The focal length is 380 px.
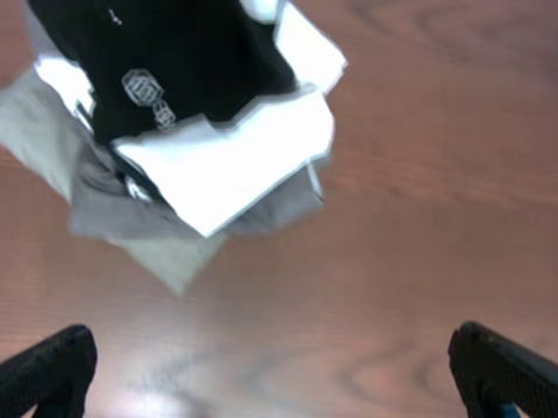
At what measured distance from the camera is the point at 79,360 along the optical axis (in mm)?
88

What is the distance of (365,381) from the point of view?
0.442 metres

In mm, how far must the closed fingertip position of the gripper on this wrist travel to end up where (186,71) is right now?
229

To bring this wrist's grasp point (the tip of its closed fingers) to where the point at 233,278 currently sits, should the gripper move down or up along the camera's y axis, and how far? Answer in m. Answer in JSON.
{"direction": "down", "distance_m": 0.044}

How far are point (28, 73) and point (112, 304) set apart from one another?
253 millimetres

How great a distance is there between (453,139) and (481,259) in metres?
0.162

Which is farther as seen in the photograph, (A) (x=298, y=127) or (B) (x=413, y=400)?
(B) (x=413, y=400)

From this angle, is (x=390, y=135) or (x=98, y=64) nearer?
(x=98, y=64)

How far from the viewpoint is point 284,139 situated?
346 millimetres

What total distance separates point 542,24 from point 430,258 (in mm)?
400

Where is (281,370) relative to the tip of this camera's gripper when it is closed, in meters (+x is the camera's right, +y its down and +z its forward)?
(0.005, 0.148, 0.328)

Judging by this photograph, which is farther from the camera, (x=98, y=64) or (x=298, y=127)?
(x=298, y=127)

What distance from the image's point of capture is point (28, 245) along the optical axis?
38.5 centimetres

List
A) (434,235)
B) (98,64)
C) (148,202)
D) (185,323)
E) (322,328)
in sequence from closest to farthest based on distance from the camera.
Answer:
(98,64), (148,202), (185,323), (322,328), (434,235)

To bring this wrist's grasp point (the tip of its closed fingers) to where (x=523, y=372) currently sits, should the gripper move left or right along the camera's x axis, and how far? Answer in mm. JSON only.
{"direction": "right", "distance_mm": 47}

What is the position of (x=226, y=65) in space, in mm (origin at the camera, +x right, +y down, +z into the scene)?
(-41, -109, 287)

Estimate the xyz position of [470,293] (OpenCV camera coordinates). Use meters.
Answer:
(0.244, 0.108, 0.484)

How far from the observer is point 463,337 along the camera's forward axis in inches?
3.58

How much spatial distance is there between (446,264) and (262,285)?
23.9cm

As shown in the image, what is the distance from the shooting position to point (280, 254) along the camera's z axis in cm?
43.9

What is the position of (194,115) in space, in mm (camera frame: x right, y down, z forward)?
(-63, -70, 281)

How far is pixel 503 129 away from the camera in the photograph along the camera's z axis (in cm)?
52.6

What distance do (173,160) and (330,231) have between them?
0.217m

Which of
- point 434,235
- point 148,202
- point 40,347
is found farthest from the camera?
point 434,235

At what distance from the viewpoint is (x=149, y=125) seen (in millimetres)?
266

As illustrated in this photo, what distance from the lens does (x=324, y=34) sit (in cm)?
48.6

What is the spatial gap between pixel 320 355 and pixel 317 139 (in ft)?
0.807
